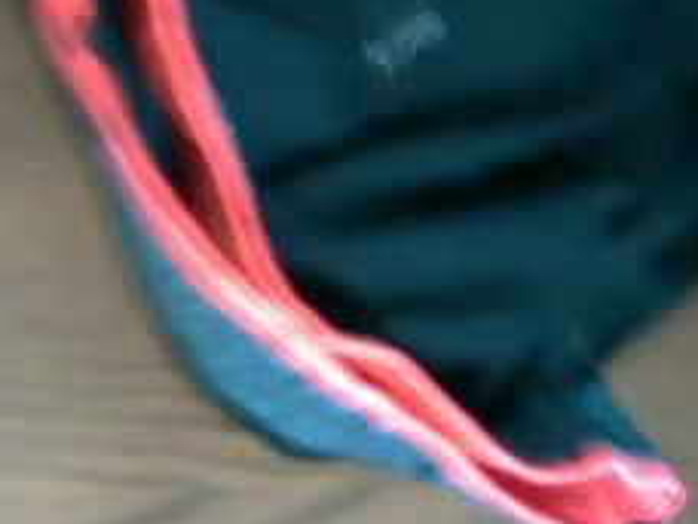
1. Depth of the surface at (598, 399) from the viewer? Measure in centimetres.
46.9
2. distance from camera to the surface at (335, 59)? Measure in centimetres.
37.2
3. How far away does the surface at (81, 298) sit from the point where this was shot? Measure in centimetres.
30.4
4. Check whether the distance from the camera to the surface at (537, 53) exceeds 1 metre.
No
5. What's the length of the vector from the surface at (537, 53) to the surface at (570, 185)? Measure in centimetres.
6.1
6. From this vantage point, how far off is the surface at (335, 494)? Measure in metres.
0.382
